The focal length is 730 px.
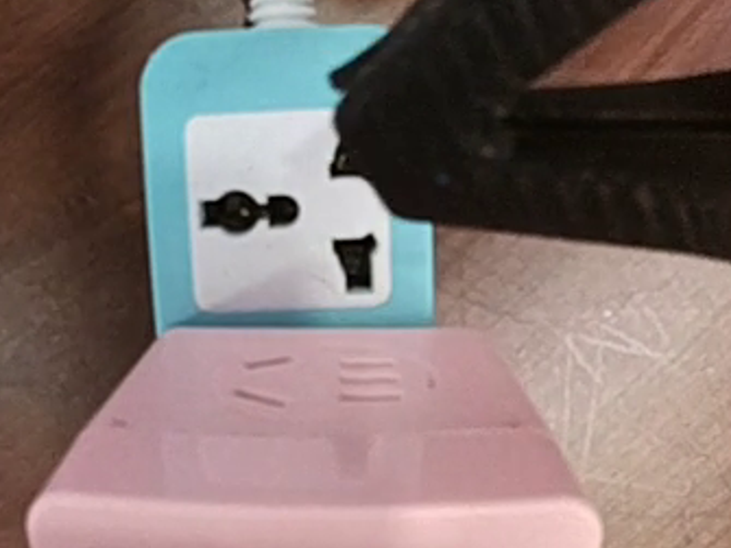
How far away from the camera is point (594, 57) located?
165 millimetres

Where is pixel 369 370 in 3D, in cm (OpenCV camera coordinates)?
(0.1, 1.4, 10.4)

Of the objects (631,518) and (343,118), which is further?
(631,518)

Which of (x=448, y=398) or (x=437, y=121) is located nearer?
(x=437, y=121)

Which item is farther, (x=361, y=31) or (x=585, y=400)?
(x=585, y=400)

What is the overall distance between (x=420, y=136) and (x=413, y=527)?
0.122ft

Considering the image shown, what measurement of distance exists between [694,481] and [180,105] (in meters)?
0.164

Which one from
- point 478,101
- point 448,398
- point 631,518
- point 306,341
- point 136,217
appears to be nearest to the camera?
point 478,101

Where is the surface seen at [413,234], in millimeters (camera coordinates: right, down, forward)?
(8, -7, 125)

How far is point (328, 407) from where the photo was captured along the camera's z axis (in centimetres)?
9.1

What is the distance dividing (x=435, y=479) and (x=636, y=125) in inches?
1.62

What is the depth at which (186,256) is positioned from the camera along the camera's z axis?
12.3 cm

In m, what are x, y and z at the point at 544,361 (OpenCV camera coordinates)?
(0.043, 0.021, 0.174)

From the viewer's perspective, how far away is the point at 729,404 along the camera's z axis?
0.183m

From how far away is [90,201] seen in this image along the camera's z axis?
0.511 ft

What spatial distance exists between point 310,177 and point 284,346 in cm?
2.9

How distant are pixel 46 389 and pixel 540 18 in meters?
0.146

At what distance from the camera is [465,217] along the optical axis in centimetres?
7.4

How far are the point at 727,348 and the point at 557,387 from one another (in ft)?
0.165

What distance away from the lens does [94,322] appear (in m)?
0.160

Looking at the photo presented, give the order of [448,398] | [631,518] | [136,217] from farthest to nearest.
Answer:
[631,518]
[136,217]
[448,398]

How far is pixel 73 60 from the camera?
15.1 centimetres

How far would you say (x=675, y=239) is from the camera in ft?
0.217
